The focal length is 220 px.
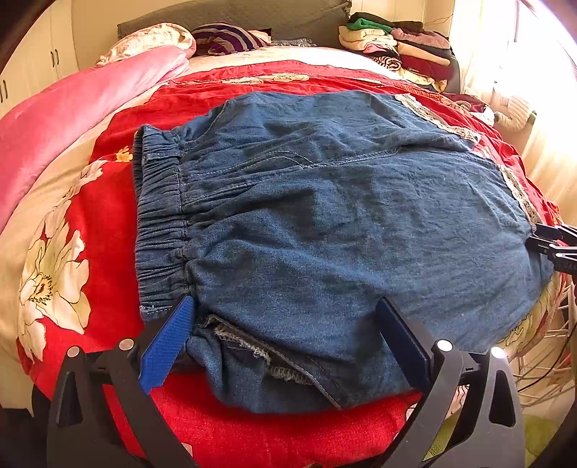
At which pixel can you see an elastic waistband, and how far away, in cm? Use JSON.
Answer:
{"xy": [159, 216], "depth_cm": 12.3}

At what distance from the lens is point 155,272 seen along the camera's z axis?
104mm

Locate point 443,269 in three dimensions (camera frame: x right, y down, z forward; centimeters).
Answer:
(11.2, 2.3, 13.0)

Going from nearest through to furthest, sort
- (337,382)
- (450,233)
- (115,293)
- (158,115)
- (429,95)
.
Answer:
(337,382) < (115,293) < (450,233) < (158,115) < (429,95)

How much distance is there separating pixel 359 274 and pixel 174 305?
10.0 cm

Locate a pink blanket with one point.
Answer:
[83, 108]

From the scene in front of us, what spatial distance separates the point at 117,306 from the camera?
0.110 metres

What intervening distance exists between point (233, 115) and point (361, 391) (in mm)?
249

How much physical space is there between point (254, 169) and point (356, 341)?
130mm

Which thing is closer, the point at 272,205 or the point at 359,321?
the point at 359,321

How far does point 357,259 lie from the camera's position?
0.131 m

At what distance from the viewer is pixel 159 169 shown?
15.0 cm

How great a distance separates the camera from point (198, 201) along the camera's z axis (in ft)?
0.427

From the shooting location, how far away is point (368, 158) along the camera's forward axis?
0.574ft

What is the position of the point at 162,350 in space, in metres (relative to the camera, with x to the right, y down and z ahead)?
(-0.049, 0.044, 0.068)

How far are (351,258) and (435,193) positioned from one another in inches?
4.55

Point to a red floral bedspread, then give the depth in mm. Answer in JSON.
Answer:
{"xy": [101, 223], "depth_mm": 136}

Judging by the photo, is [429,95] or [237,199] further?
[429,95]

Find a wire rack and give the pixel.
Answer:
(548, 360)

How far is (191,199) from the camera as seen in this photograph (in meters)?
0.131

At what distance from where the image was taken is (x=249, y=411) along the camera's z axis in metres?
0.083
